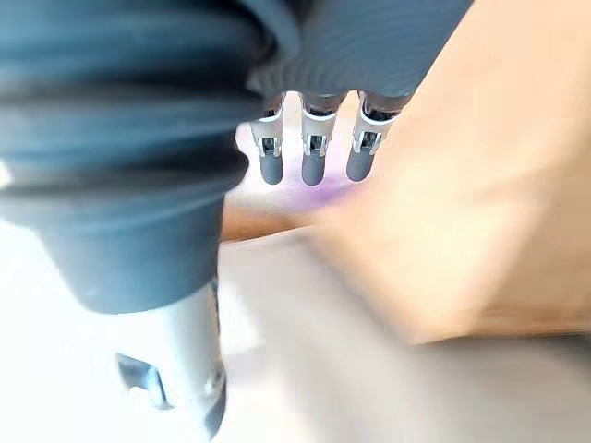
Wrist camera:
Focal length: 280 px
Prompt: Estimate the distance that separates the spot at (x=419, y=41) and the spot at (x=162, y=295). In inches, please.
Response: 3.3 in

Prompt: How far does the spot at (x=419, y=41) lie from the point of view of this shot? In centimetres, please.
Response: 6.3 cm

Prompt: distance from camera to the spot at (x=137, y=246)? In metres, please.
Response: 0.056 m

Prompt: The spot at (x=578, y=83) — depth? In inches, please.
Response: 7.3 in

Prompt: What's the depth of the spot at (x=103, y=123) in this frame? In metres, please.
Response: 0.042 m

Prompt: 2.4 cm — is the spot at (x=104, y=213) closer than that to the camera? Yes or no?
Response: No

